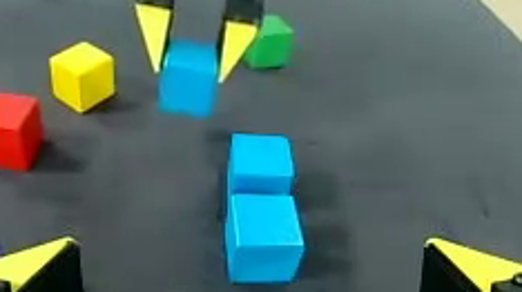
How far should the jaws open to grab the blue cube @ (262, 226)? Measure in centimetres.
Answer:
3.2 centimeters
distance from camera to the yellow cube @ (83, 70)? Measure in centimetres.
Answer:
27.4 centimeters
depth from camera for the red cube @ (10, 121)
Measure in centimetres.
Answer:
22.3 centimeters
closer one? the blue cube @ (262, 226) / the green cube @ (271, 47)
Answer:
the blue cube
